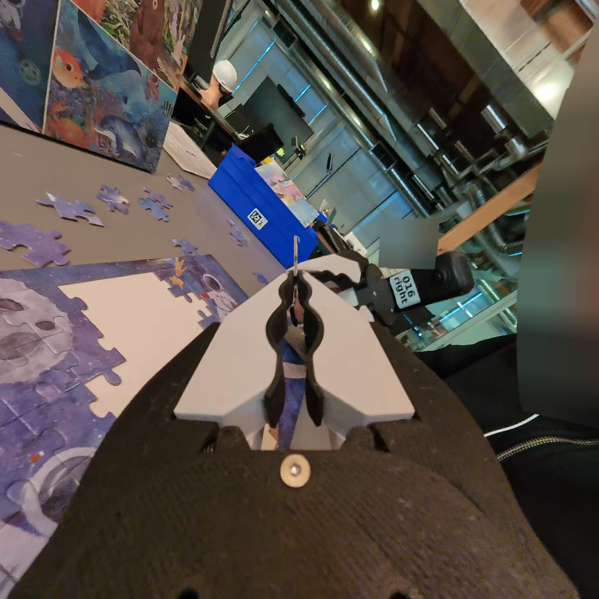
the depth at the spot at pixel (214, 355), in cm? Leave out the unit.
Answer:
8
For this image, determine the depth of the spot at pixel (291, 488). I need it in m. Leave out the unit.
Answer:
0.05
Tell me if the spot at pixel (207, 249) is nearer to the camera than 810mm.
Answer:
Yes.
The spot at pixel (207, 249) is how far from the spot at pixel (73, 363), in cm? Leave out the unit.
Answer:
25
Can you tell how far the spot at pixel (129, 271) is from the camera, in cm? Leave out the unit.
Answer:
21
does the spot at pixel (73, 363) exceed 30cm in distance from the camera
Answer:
No.
